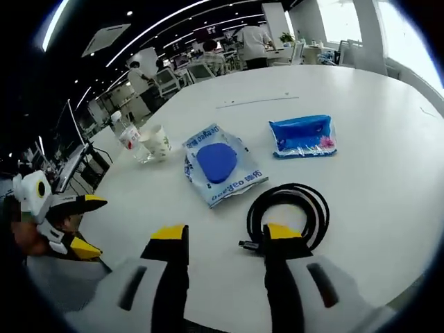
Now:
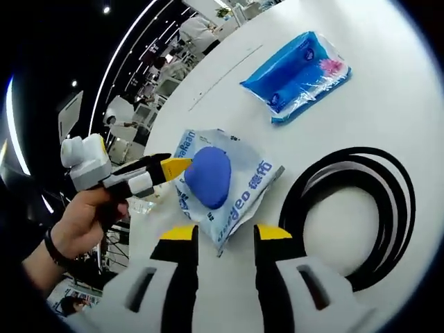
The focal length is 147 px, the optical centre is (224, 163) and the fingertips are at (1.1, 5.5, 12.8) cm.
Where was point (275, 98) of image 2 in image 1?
[282, 142]
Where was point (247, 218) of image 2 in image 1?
[237, 193]
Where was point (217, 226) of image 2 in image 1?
[212, 193]
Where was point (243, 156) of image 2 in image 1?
[247, 162]
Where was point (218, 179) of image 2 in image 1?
[223, 167]
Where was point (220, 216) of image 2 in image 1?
[216, 188]
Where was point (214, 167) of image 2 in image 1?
[224, 159]
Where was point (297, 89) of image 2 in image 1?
[298, 144]
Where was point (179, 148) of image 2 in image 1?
[202, 132]
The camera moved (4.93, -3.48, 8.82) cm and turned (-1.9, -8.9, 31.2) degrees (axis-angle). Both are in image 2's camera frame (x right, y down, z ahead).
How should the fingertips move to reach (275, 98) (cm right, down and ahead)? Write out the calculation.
In image 1: (282, 142)
Lens distortion: too large to triangulate
Depth by eye: about 15.9 cm
Right of the camera: about 6.2 cm
Down from the camera: about -7.9 cm
From the fingertips = (right, down, depth) - fingertips = (6.2, -7.9, 15.9) - (1.1, 5.5, 12.8) = (5.1, -13.4, 3.1) cm
Between the fingers? no
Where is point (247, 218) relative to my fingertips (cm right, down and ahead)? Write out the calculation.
In image 1: (237, 193)
Lens distortion: small
Corrected for the turn = (237, 193) rotated by (1.9, 8.9, -31.2) degrees = (272, 172)
Parallax in y = 172 - 218 = -46 px
Pixels from centre = 172 - 163 = 9 px
Depth = (focal length * move down - pixels from centre * move ahead) / parallax = (147 * (-3.48) - 9 * 8.82) / (-46) = (-511.56 - 79.38) / (-46) = -590.94 / (-46) = 12.8 cm
Right of the camera: about 2.2 cm
Down from the camera: about 5.0 cm
From the fingertips = (right, down, depth) - fingertips = (2.2, 5.0, 12.8) - (1.1, 5.5, 12.8) = (1.1, -0.5, 0.0) cm
Between the fingers? yes
